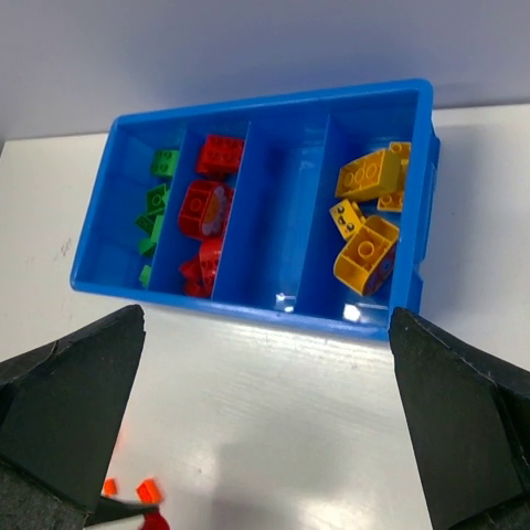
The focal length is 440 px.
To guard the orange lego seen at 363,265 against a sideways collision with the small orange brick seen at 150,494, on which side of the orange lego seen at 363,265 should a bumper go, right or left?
Left.
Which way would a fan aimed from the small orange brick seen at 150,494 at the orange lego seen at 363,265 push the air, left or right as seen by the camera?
Right.
